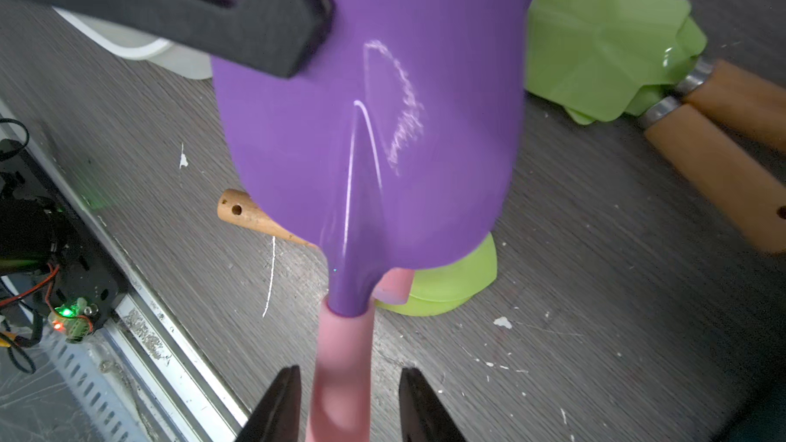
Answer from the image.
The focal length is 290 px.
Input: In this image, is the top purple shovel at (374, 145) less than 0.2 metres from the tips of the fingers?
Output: Yes.
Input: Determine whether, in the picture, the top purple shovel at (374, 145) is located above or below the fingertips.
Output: Above.
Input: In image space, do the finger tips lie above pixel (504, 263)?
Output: No.
